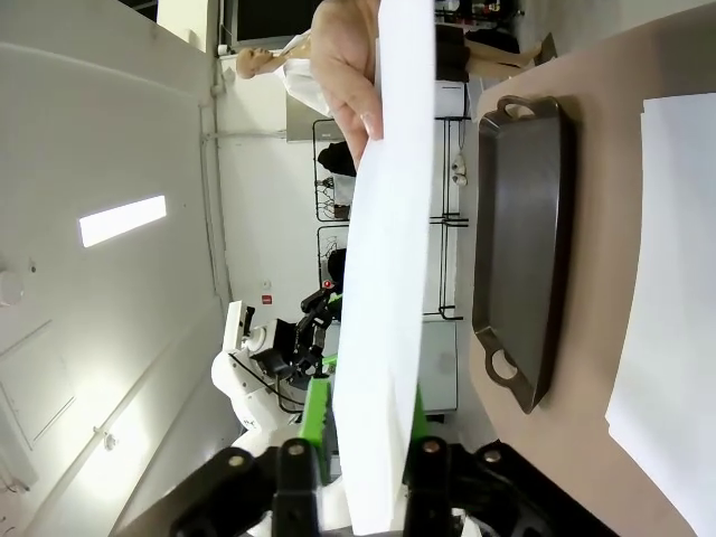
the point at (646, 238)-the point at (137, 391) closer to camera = point at (646, 238)
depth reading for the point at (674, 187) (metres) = 0.23
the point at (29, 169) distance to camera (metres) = 1.51
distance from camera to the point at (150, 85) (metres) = 2.63
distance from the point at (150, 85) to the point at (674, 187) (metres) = 3.39
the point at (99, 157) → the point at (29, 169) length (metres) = 0.65
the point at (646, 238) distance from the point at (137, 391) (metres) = 3.04
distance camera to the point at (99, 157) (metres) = 2.12
